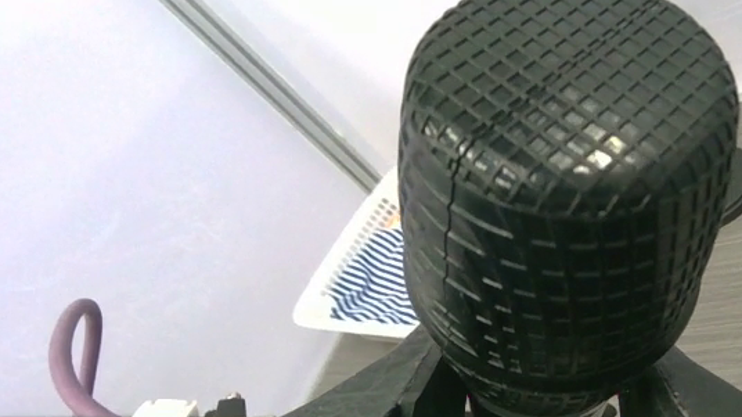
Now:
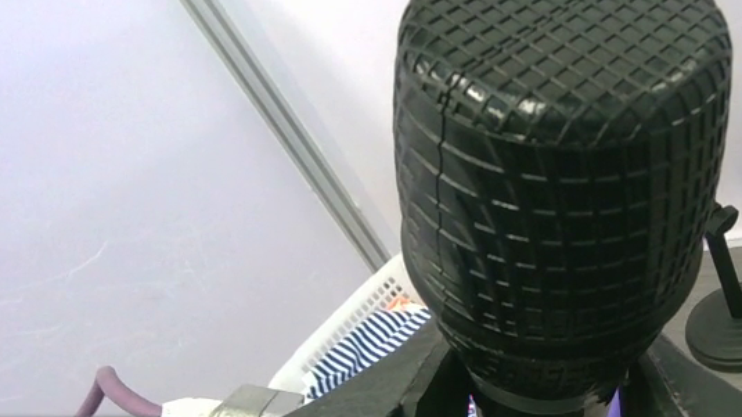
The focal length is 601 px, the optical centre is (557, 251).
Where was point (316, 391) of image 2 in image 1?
[337, 313]
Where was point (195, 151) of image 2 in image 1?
[176, 112]
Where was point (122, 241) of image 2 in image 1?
[134, 209]
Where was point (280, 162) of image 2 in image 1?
[258, 107]
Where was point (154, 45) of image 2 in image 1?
[108, 14]
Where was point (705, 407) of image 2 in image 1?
on the gripper
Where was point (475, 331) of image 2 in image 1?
on the gripper
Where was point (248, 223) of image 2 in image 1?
[243, 171]
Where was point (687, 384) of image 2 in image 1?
on the gripper
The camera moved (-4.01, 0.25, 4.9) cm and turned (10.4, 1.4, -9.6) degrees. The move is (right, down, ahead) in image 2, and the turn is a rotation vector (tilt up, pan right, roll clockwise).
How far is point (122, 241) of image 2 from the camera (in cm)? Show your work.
Match in image 1: (134, 209)
Lens distortion: small
Corrected for the turn = (134, 209) rotated by (-10.4, -1.4, 9.6) degrees = (119, 246)
Parallax in y = 246 - 241 = 5 px, too small to triangulate
Depth by eye: about 66.6 cm
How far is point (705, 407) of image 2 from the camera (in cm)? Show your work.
Match in image 1: it moves with the camera, so can't triangulate
Depth by eye: about 8.4 cm
